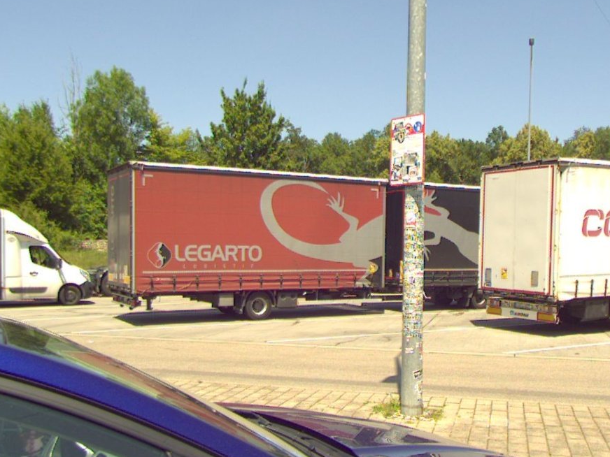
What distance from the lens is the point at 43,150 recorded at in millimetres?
38217

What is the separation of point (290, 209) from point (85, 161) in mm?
26275

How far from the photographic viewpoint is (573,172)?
52.6ft

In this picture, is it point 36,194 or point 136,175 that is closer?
point 136,175

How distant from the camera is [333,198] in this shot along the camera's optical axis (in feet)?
66.7

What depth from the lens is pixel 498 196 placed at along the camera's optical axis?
56.6 feet

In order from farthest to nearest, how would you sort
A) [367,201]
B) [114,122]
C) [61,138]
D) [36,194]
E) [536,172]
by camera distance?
[61,138]
[114,122]
[36,194]
[367,201]
[536,172]

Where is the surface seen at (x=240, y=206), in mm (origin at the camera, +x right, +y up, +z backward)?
(-1760, 553, -18897)

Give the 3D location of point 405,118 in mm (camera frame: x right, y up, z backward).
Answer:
(946, 984, -6539)

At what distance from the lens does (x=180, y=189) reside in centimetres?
1807

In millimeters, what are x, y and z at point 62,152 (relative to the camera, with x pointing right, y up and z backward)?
(-14211, 4231, -41217)

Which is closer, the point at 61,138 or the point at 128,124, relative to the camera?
the point at 128,124

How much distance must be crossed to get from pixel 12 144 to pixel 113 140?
6.90 metres

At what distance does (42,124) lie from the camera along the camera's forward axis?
4406 centimetres

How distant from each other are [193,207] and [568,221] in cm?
936

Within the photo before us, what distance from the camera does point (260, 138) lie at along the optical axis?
145 ft

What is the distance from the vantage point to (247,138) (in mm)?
44199

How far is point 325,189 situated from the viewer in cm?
2022

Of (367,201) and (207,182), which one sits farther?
(367,201)

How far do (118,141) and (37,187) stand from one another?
20.4ft

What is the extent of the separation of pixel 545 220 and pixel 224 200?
27.0 ft

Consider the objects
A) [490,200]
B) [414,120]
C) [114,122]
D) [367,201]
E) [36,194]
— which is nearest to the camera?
[414,120]

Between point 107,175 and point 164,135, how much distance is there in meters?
25.1
